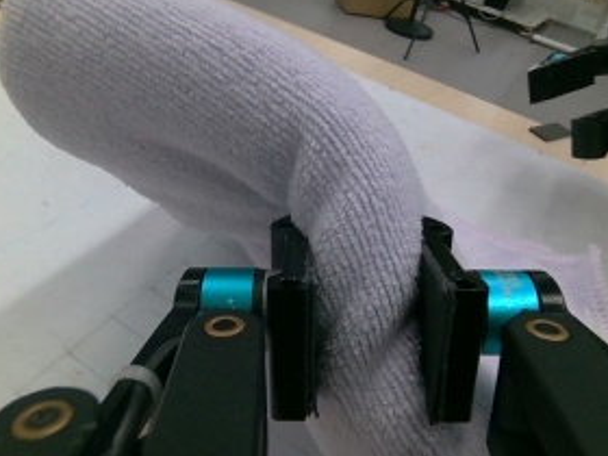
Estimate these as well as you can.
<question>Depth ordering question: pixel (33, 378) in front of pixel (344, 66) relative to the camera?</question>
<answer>yes</answer>
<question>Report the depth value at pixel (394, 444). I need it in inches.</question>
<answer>It's about 3.2 in away.</answer>
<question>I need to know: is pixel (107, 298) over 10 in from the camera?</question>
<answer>no</answer>
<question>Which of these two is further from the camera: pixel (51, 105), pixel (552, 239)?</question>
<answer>It would be pixel (552, 239).</answer>
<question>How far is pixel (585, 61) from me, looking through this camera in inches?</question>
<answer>About 11.2 in from the camera.</answer>
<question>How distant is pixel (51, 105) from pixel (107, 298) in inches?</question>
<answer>4.1 in</answer>
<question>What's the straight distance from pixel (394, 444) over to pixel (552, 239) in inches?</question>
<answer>Close to 9.2 in.</answer>
